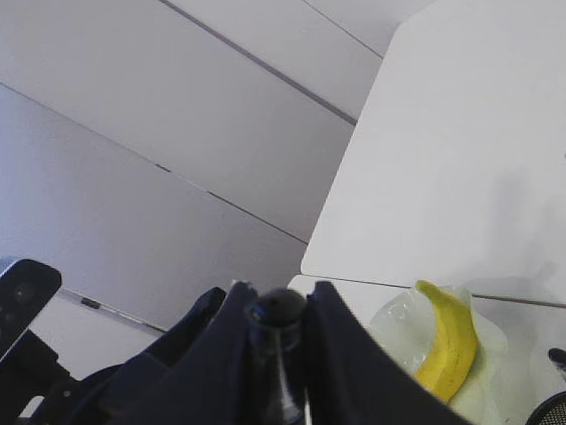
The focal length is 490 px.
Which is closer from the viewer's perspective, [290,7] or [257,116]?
[290,7]

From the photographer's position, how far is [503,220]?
0.574 meters

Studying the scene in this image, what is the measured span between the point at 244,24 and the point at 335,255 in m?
0.799

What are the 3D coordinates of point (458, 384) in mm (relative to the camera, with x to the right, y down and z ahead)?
(176, 171, 505)

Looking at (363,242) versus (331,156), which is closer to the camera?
(363,242)

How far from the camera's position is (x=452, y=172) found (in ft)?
2.282

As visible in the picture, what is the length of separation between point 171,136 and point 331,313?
1398mm

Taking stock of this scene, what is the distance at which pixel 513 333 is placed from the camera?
0.494 meters

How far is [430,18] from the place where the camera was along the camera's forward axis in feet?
3.285

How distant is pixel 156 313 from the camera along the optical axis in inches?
54.71

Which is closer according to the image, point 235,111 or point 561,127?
point 561,127

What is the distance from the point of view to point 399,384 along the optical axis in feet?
0.251

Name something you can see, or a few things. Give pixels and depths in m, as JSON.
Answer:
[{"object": "banana", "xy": [448, 348], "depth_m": 0.497}, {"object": "plate", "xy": [398, 323], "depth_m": 0.580}]

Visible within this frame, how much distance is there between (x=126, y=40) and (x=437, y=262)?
110.1 centimetres

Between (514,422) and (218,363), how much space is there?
17.89 inches

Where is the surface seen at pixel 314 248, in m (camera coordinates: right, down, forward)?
(0.061, 0.070, 0.968)

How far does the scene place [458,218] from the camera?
2.101ft

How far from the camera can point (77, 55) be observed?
131.9cm
